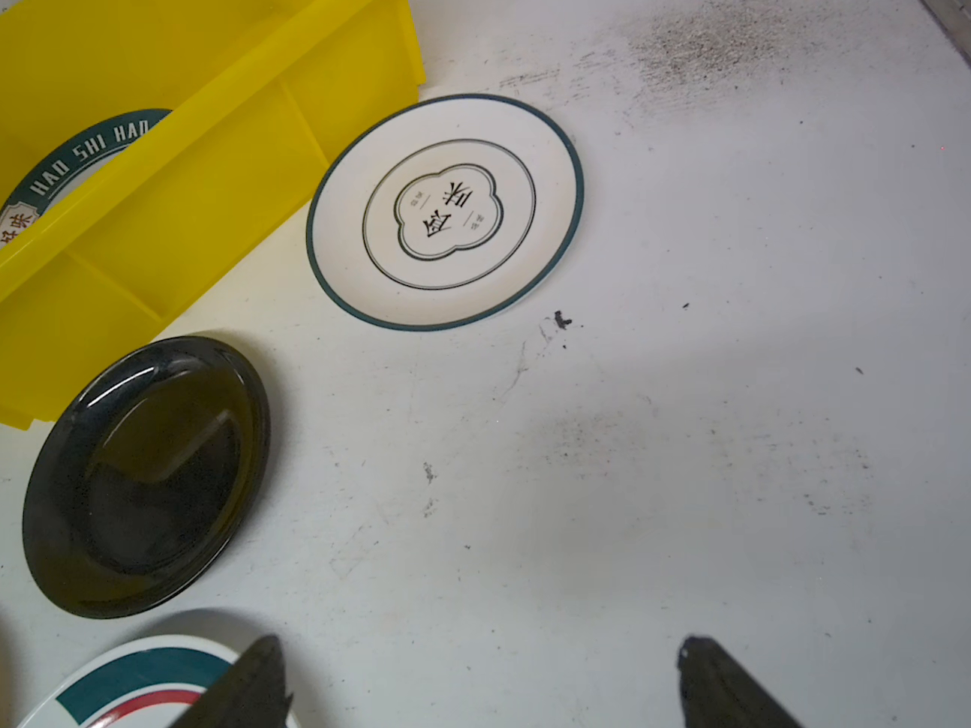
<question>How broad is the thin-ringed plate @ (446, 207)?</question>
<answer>18.2 cm</answer>
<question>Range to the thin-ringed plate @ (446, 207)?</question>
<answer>34.2 cm</answer>
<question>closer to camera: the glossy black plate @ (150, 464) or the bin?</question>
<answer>the glossy black plate</answer>
